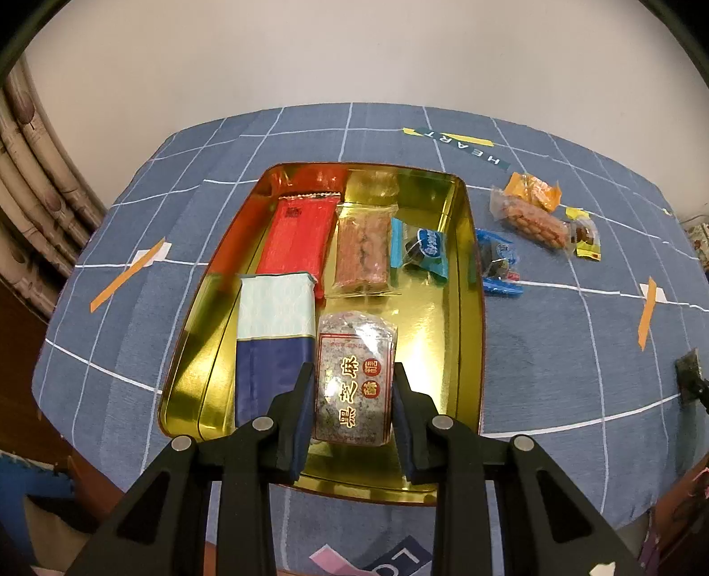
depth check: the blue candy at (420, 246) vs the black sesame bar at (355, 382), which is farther The blue candy.
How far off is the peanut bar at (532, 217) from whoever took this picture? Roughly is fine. 22 centimetres.
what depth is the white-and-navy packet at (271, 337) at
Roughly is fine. 17 centimetres.
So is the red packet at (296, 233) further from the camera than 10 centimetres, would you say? Yes.
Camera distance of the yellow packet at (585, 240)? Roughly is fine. 22 centimetres.
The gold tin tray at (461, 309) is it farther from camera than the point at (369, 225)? No.
